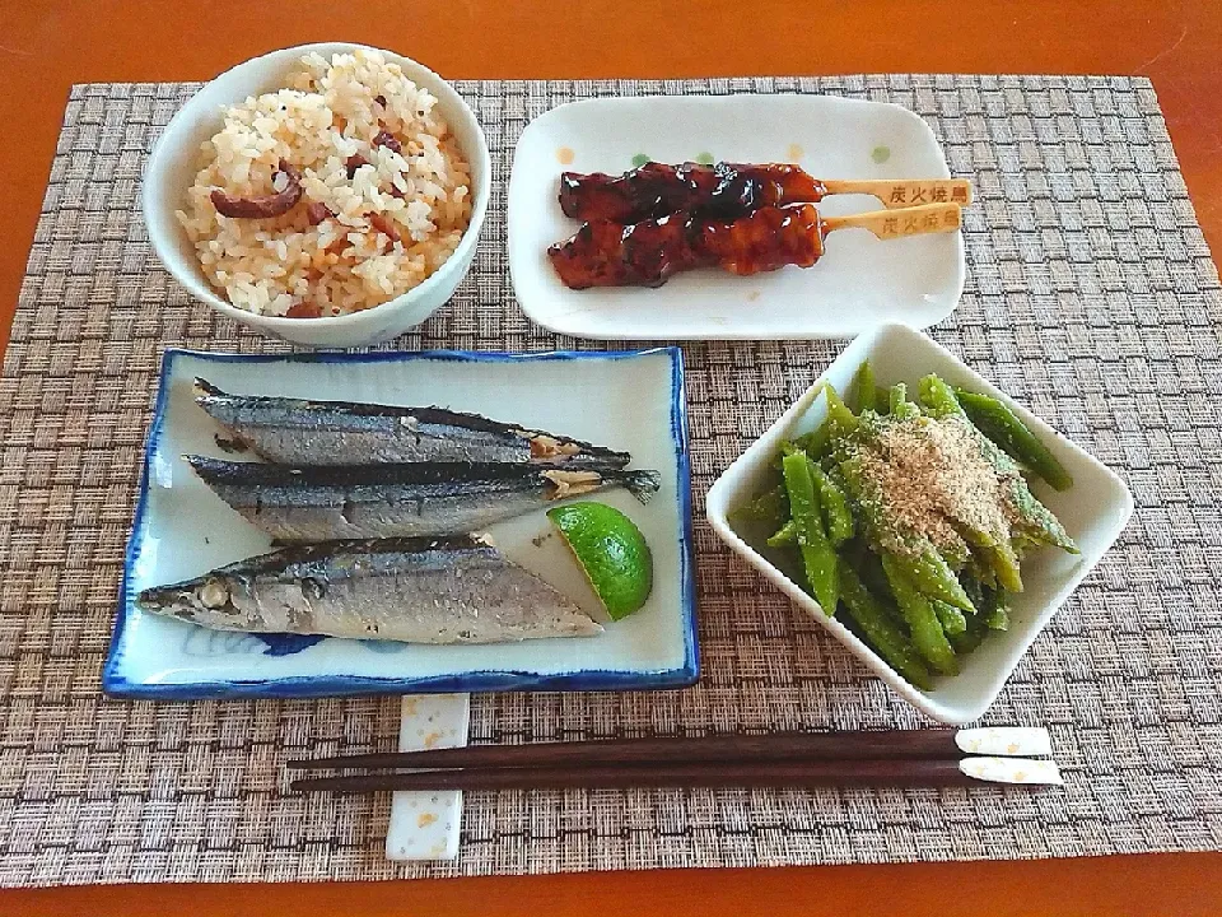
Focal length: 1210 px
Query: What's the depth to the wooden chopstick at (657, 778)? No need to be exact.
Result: Close to 37 cm.
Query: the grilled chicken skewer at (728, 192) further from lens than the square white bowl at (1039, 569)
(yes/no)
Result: yes
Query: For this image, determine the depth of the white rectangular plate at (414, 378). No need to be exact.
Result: Around 42 cm.
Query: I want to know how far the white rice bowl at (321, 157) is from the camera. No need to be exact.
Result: I'd estimate 41 cm.
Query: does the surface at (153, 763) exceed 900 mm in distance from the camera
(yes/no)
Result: no
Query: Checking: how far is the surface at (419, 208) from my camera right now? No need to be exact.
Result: About 41 cm.
